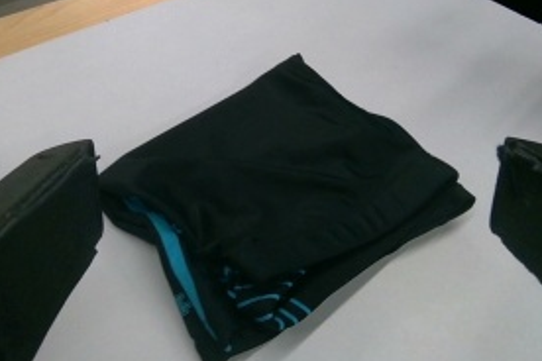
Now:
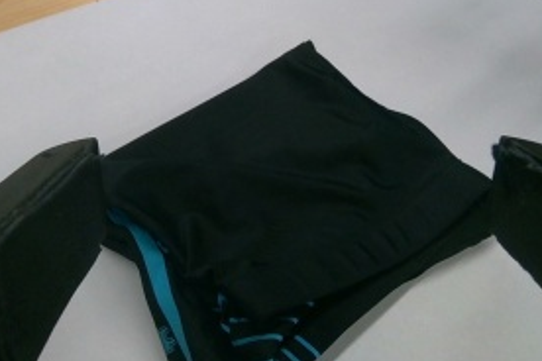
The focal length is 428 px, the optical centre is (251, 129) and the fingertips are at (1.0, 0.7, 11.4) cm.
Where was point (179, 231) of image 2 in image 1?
[190, 215]
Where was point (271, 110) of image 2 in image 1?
[266, 115]
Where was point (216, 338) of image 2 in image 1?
[225, 301]
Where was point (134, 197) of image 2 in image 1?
[150, 188]
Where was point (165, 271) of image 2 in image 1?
[180, 248]
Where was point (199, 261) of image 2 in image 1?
[208, 239]
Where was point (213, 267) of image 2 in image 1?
[220, 243]
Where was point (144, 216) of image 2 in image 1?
[160, 204]
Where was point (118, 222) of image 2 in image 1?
[137, 210]
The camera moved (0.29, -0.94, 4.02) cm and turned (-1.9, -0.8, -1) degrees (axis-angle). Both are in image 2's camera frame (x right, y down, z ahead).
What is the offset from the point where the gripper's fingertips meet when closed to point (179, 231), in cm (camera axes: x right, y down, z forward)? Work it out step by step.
In image 1: (190, 215)
Lens distortion: small
With the camera's turn undone = (190, 215) rotated by (1.9, 0.8, 1) degrees = (195, 199)
Parallax in y = 199 - 231 = -32 px
Pixels from centre = 199 - 129 = 70 px
Depth = (focal length * move down - pixels from centre * move ahead) / parallax = (428 * (-0.94) - 70 * 4.02) / (-32) = (-402.32 - 281.4) / (-32) = -683.72 / (-32) = 21.4 cm
Right of the camera = (x - centre x) * depth / focal length = (179 - 251) * 21.4 / 428 = -3.6 cm
Down from the camera = (y - centre y) * depth / focal length = (231 - 129) * 21.4 / 428 = 5.1 cm
Offset = (right, down, depth) - fingertips = (-3.6, 5.1, 21.4) - (1.0, 0.7, 11.4) = (-4.6, 4.4, 10.0) cm
Is that point where the fingertips would close? no
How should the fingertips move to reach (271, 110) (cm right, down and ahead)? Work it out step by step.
In image 1: (266, 115)
Lens distortion: small
With the camera's turn undone = (266, 115) rotated by (1.9, 0.8, 1) degrees = (272, 101)
Parallax in y = 101 - 110 = -9 px, too small to triangulate
Estimated depth: about 28.4 cm
Right of the camera = (x - centre x) * depth / focal length = (271 - 251) * 28.4 / 428 = 1.3 cm
Down from the camera = (y - centre y) * depth / focal length = (110 - 129) * 28.4 / 428 = -1.3 cm
Offset = (right, down, depth) - fingertips = (1.3, -1.3, 28.4) - (1.0, 0.7, 11.4) = (0.3, -2.0, 17.0) cm
Is that point where the fingertips would close? no
